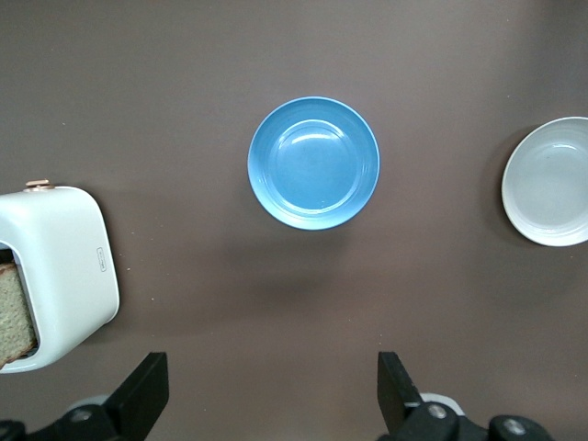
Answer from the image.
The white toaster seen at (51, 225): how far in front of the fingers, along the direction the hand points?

0.292m

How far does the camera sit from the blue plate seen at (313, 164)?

0.555m

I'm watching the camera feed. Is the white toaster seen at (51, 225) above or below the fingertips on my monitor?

above

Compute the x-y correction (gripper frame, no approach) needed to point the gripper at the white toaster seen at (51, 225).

left: 0.305m / up: 0.035m

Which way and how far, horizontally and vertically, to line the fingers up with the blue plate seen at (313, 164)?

right: 0.035m / up: 0.120m

